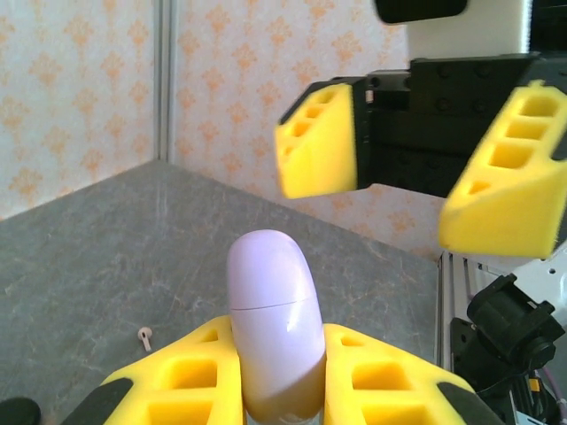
Q: distance between pixel (24, 31) and the pink earbud seen at (143, 333)? Use centimeters. Use a full sentence. A straight line from pixel (24, 31) to the pink earbud seen at (143, 333) would be 50.2 cm long.
Q: distance between pixel (15, 24) and pixel (359, 124)? Use centimeters. Use a full sentence. A straight line from pixel (15, 24) to pixel (359, 124) would be 60.6 cm long.
Q: distance between pixel (338, 376) and pixel (47, 118)? Use centimeters. Use a full sentence. A straight line from pixel (338, 376) to pixel (47, 118) would be 72.6 cm long.
Q: distance between pixel (354, 187) and pixel (142, 367)? Use centimeters. Use a full sentence. A straight line from pixel (354, 187) to pixel (142, 367) would be 15.2 cm long.
As seen in the photo, which lies farther from the camera: pixel (338, 376) or the pink earbud seen at (143, 333)? Use a full sentence. In this photo, of pixel (338, 376) and the pink earbud seen at (143, 333), the more distant one is the pink earbud seen at (143, 333).
Find which of pixel (354, 187) and pixel (47, 118) lies farther from the camera. Use a full sentence. From the camera's viewpoint, the farther of pixel (354, 187) and pixel (47, 118) is pixel (47, 118).
Estimate how far from the lens pixel (15, 24) is. Use centimeters. Use a full sentence. The distance from the camera to pixel (15, 24) is 52.3 cm.
camera to pixel (142, 367) distance pls
Use centimeters. Use a full sentence. Pixel (142, 367) lies at roughly 6.5 cm from the camera.
